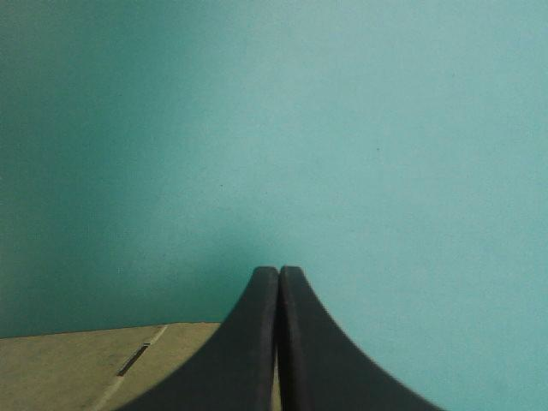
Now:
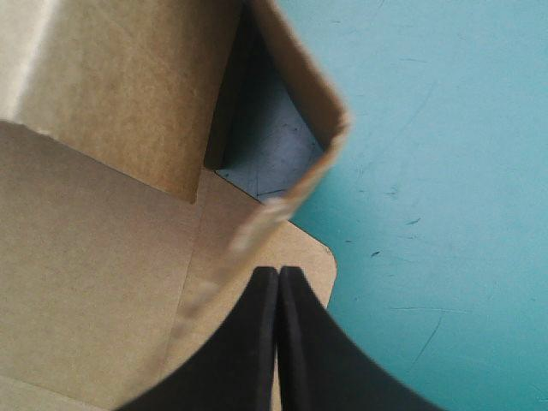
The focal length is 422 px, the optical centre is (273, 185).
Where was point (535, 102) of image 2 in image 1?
out of view
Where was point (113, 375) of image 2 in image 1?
out of view
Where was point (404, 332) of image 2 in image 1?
out of view
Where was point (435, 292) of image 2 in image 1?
out of view
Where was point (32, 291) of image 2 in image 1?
out of view
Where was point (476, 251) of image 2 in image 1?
out of view
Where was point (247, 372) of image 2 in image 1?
on the gripper
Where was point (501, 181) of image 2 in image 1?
out of view
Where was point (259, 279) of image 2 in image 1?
on the gripper
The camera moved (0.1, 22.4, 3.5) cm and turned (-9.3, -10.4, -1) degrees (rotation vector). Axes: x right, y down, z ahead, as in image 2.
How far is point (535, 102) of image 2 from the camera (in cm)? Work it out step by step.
Match in image 1: out of view, so can't triangulate
Estimated depth ≈ 26.3 cm
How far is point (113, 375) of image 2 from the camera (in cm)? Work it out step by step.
Match in image 1: out of view, so can't triangulate
Estimated depth ≈ 29.3 cm
